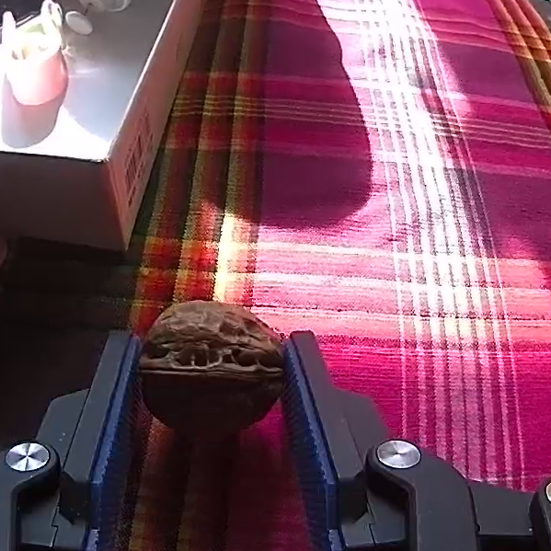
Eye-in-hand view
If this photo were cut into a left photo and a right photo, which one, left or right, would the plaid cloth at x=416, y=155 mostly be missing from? Left.
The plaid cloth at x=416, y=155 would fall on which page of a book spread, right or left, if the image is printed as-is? Right.
